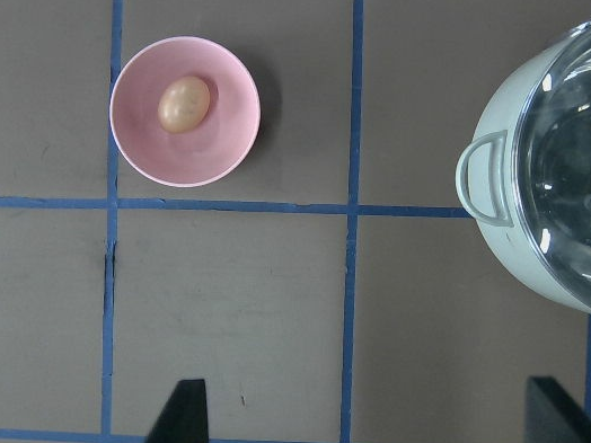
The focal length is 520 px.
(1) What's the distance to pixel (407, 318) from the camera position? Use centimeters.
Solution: Somewhere near 51.6 cm.
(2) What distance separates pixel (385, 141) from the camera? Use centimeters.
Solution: It's roughly 51.0 cm from the lens.
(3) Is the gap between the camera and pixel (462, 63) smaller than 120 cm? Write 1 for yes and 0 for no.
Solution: 1
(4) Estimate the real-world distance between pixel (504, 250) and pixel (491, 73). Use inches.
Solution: Best guess: 7.8 in.
